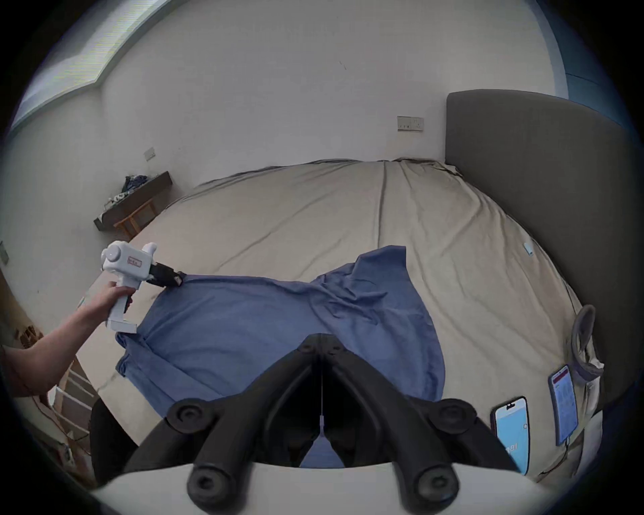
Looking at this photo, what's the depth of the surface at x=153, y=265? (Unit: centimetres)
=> around 35.3 centimetres
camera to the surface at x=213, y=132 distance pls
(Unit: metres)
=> around 1.080 metres
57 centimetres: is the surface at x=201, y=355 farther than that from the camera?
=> nope
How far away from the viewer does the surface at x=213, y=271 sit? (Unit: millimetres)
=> around 462 millimetres
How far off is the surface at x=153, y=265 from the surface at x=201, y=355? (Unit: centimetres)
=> around 26.6 centimetres
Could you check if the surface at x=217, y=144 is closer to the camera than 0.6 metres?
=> nope
